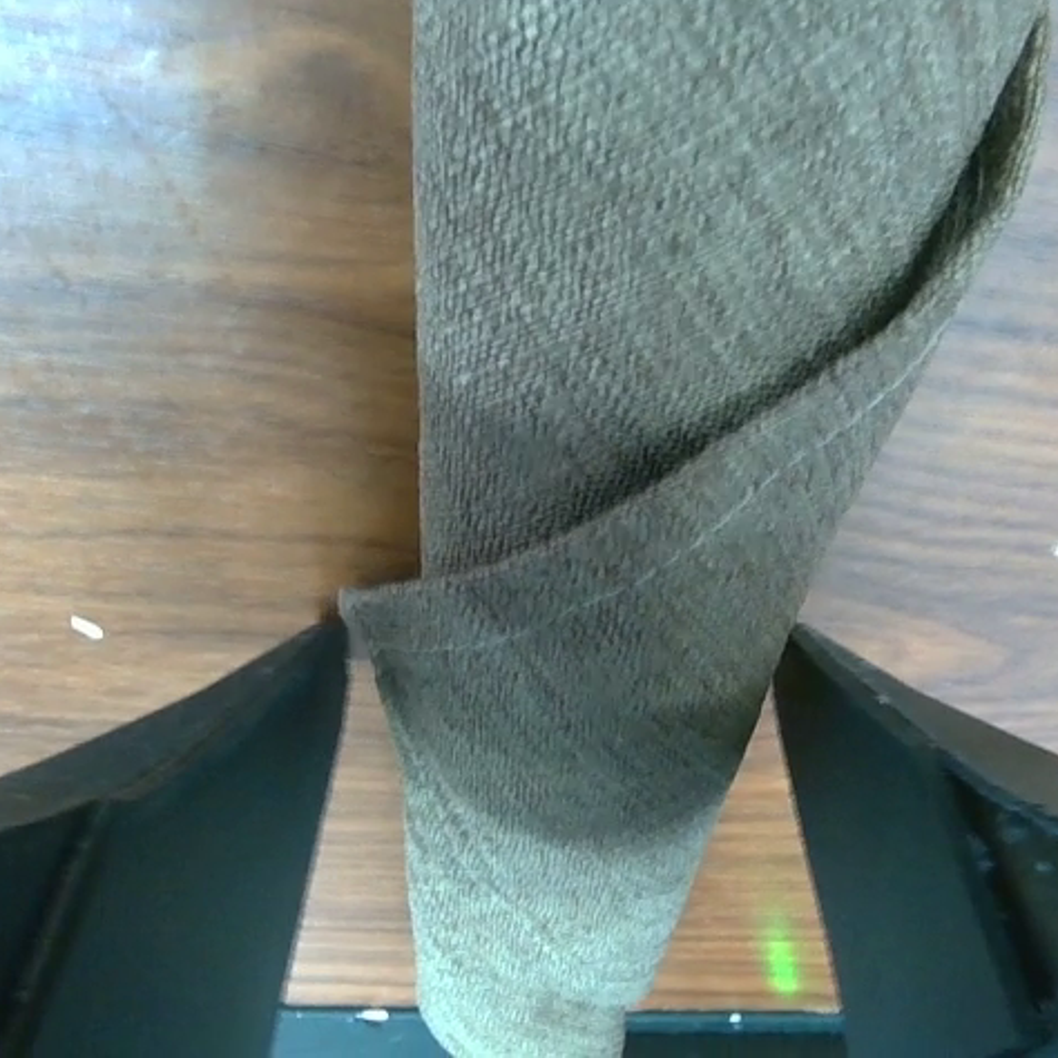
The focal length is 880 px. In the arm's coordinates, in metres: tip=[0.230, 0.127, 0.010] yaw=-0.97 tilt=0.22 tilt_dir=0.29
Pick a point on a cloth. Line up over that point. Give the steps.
Cloth: pixel (713, 210)
Where the gripper would land: (556, 641)
Gap right in the picture ~ 0.012 m
Gap up in the picture ~ 0.081 m
Picture right, in the arm's axes = (cos(yaw), sin(yaw)) = (cos(-0.97), sin(-0.97)) = (0.565, -0.825)
Picture up, in the arm's axes = (-sin(yaw), cos(yaw)) = (0.825, 0.565)
Move = gap right * picture right + gap up * picture up = 0.012 * (0.565, -0.825) + 0.081 * (0.825, 0.565) = (0.074, 0.036) m
Target = tip + move = (0.230, 0.127) + (0.074, 0.036) = (0.304, 0.163) m
Distance to move = sqrt(0.074**2 + 0.036**2) = 0.082 m
Lined up to begin with (within 0.02 m)? 0.082 >= 0.02, so no
